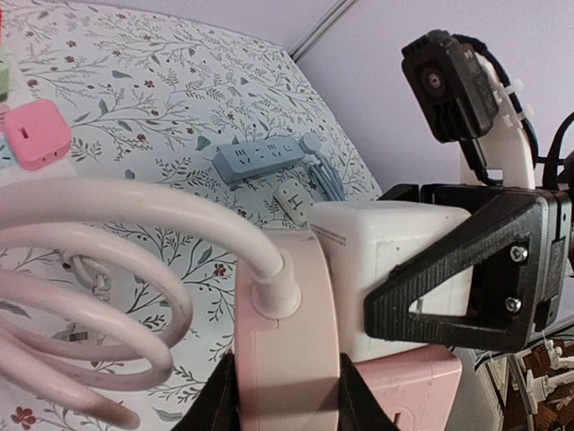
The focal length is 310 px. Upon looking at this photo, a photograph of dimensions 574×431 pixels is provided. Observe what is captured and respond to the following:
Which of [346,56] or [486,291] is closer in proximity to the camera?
[486,291]

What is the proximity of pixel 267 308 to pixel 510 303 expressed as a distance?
0.09 metres

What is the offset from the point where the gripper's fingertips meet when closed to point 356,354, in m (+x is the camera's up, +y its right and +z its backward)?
(0.002, 0.025, -0.006)

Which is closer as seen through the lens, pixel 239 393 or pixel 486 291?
pixel 239 393

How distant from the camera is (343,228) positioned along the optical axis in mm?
101

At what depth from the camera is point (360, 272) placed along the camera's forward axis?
95 millimetres

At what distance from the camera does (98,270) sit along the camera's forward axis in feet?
0.77

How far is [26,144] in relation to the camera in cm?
19.5

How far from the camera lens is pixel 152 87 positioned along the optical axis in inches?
15.45

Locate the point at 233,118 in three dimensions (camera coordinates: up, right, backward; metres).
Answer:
(0.152, -0.082, -0.479)

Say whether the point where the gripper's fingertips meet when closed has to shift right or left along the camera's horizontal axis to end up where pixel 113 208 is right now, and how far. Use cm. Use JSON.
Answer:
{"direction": "left", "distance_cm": 2.9}

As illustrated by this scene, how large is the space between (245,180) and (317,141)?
6.48 inches

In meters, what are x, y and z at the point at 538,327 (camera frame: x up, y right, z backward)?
(-0.051, 0.112, -0.095)

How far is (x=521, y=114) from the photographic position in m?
0.11

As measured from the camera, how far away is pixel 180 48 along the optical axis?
0.48 metres

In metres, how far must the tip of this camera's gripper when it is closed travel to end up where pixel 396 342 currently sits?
0.04

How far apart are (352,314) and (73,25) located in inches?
21.17

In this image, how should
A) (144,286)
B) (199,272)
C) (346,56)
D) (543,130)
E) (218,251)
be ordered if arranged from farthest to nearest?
(346,56) > (543,130) > (218,251) > (199,272) > (144,286)

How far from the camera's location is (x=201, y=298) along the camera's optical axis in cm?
29.5

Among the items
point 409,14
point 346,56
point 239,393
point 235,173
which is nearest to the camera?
point 239,393

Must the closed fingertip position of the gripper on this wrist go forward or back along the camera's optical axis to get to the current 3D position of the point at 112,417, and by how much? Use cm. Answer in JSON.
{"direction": "back", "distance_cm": 2.5}

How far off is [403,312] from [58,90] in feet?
1.35

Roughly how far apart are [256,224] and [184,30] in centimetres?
43.8

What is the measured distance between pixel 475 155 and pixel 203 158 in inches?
13.09

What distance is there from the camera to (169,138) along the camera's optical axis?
1.211 feet

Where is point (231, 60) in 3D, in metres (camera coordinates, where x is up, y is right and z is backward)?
(0.311, -0.108, -0.575)

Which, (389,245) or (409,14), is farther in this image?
(409,14)
